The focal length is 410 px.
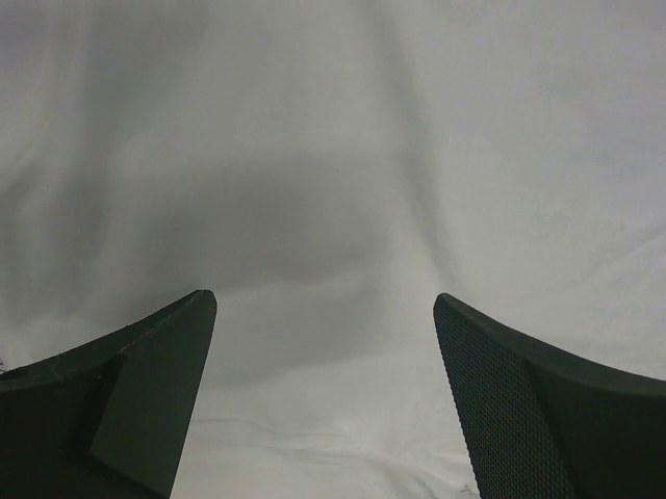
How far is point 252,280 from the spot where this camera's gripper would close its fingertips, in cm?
3.6

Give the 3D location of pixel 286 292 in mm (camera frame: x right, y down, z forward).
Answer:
(-16, 17, 176)

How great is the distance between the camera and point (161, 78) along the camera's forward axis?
5.12 inches

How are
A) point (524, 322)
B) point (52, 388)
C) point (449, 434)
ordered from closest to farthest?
point (52, 388) → point (524, 322) → point (449, 434)

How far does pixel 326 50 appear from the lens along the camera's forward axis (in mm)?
136

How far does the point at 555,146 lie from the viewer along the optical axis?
0.169 m

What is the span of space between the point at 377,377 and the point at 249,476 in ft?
0.308

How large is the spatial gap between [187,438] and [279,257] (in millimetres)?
111

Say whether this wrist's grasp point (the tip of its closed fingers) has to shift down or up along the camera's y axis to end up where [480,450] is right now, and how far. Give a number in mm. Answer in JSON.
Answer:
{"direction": "down", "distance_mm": 34}

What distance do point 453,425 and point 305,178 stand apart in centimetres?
17.8

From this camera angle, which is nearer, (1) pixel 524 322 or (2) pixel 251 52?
(2) pixel 251 52

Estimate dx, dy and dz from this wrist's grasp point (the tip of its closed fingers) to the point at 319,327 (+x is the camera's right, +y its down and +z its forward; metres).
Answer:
(-0.001, 0.017, 0.040)

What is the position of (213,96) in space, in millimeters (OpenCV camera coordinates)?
(-37, -52, 136)

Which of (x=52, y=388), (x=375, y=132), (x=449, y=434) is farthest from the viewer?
(x=449, y=434)

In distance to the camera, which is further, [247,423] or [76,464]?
[247,423]

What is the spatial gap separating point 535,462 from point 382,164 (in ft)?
0.365

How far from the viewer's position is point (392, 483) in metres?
0.258

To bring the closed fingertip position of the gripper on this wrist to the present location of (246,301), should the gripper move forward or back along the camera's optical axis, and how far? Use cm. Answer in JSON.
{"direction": "forward", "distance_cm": 2.5}

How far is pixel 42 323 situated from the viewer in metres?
0.161

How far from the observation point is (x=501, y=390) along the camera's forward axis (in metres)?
0.093

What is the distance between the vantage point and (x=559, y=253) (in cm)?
19.6

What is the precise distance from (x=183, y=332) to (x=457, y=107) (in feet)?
0.411

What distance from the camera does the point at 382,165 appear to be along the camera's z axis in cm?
15.9

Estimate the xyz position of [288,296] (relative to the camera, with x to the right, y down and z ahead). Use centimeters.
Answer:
(-1.6, 1.9, 17.8)

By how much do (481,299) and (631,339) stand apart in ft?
0.374

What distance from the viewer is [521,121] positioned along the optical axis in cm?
16.1
